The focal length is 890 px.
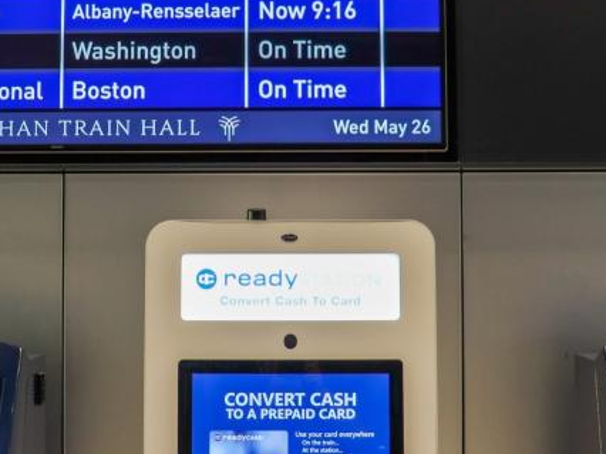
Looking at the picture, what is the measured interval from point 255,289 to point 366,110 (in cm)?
64

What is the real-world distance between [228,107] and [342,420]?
2.94 ft

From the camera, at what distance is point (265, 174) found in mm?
2612

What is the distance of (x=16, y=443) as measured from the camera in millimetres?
2122

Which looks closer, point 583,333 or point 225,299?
point 225,299

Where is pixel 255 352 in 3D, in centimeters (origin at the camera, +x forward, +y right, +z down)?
(206, -11, 29)

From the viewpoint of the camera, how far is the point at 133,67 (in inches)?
94.7

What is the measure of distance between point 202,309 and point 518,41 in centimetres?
114

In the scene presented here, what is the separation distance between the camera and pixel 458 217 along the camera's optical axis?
8.58ft

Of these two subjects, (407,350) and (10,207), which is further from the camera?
(10,207)

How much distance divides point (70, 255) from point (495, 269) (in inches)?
49.4

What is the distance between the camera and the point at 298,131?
2399mm

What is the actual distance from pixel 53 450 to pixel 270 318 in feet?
3.00

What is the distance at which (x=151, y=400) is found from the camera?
2031mm

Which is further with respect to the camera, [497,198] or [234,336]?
[497,198]

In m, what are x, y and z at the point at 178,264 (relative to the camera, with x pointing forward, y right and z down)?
(2.06, -0.29, 0.08)

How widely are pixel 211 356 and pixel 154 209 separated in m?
0.70

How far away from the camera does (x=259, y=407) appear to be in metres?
2.04

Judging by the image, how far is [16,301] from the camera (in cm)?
263

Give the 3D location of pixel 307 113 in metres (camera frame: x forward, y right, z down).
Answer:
(2.40, 0.01, -0.31)

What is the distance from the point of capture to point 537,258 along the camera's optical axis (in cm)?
262
